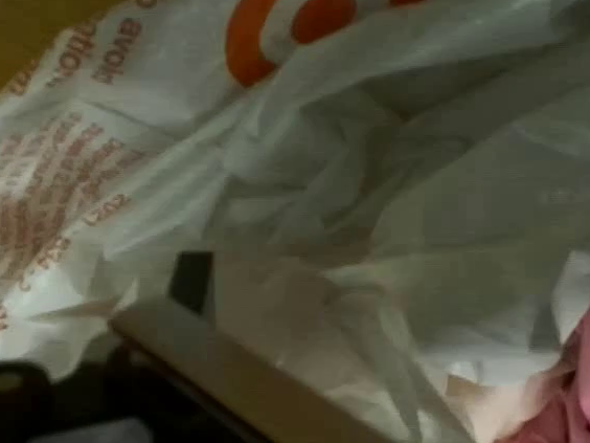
<question>Is the gap between the camera and the point at x=194, y=88 smaller than 4 in? Return a boolean.</question>
<answer>False</answer>
<question>Let me know the depth of the point at x=82, y=2. Roughly is fine.</question>
<answer>7 in</answer>
<question>Please report the distance between the lens and the point at x=235, y=137. Roughly is fine.</question>
<answer>7 in</answer>
<question>What's the distance from my viewpoint to the point at x=70, y=63? Roughly is fine.</question>
<answer>7 in</answer>
<question>From where this photo was taken, how far away is the point at x=90, y=207? Roughly is fine.</question>
<answer>7 in</answer>
<question>Tell me how far into the scene the point at x=185, y=115 sits, measured from the camera. Roughly is fine.</question>
<answer>7 in</answer>
<question>distance from camera to the point at x=118, y=87? Roughly is fine.</question>
<answer>7 in</answer>
